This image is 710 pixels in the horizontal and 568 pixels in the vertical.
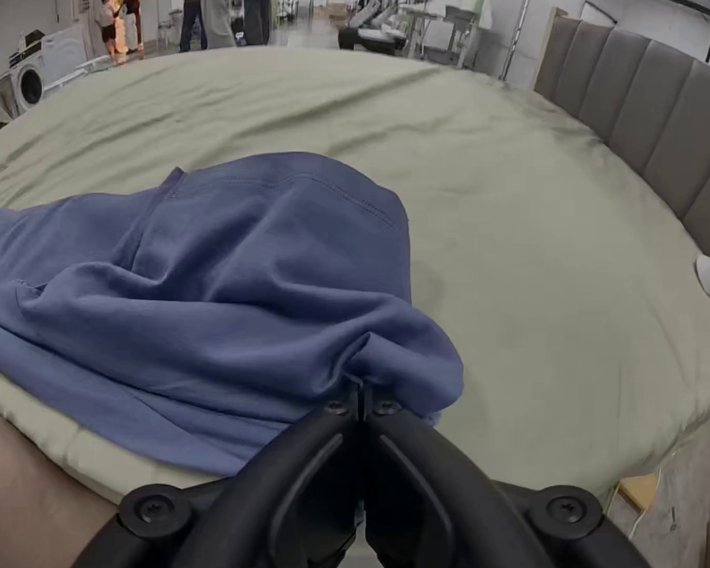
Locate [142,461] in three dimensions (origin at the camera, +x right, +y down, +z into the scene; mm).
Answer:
(-95, 81, 95)

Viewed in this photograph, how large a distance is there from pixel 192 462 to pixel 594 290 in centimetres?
29.1

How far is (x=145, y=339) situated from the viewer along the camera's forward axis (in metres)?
0.106

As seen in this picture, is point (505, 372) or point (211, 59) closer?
point (505, 372)

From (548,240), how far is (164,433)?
0.302 metres

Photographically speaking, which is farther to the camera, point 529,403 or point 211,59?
point 211,59

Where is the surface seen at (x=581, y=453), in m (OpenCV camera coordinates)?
(0.123, 0.096, 0.114)

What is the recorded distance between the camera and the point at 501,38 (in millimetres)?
2402

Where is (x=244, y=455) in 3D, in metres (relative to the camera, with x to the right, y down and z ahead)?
(-0.044, 0.068, 0.100)

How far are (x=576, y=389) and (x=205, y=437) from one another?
0.650ft

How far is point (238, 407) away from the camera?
107 mm

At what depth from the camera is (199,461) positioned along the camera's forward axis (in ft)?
0.310

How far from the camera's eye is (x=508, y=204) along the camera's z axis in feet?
0.832

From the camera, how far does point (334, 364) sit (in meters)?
0.109

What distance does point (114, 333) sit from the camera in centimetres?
10.4

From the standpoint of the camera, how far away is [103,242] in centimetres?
14.1

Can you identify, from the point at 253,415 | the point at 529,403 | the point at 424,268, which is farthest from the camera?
the point at 424,268

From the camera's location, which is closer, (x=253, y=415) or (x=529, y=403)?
(x=253, y=415)

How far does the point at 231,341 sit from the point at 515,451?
14.1 cm

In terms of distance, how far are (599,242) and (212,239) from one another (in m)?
0.350

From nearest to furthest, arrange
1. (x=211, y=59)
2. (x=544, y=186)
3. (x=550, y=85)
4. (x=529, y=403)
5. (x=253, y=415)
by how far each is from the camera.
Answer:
(x=253, y=415) → (x=529, y=403) → (x=544, y=186) → (x=211, y=59) → (x=550, y=85)

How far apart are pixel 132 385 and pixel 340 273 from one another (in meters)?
0.113

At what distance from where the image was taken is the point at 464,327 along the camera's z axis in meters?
0.161
